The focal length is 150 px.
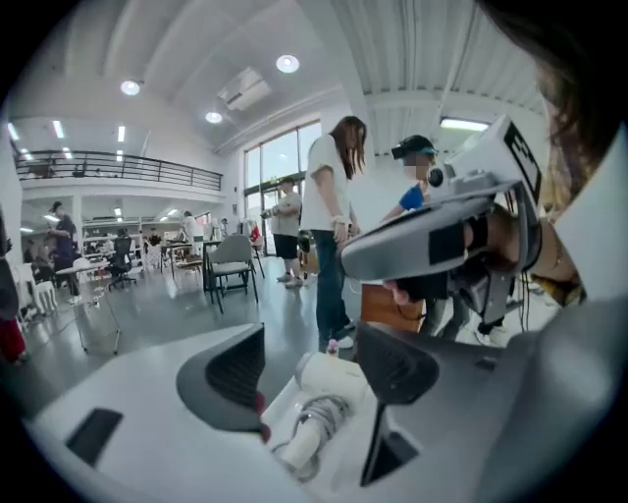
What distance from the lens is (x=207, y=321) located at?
1.179 meters

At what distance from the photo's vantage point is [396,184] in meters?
2.898

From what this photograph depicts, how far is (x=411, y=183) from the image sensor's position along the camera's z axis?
2.741 m

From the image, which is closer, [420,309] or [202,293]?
[420,309]

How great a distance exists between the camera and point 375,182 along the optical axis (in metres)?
3.105

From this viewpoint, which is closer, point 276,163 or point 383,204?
point 383,204

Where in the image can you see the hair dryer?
(323, 377)

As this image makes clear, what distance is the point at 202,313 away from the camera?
4.313 ft

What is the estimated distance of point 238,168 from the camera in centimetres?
491.1

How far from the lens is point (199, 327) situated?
1069 millimetres

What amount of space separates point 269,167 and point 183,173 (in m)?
3.203

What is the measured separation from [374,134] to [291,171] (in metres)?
2.888

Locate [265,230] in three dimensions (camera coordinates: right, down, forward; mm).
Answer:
(-1652, -759, 5130)

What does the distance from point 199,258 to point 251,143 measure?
494.2 cm

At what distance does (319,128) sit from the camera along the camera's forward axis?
148.08 inches

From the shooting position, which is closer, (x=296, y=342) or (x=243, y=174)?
(x=296, y=342)

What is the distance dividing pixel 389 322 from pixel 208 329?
1.445 m

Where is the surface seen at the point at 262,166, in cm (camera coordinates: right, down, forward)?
(-180.3, -313.7, 485.3)
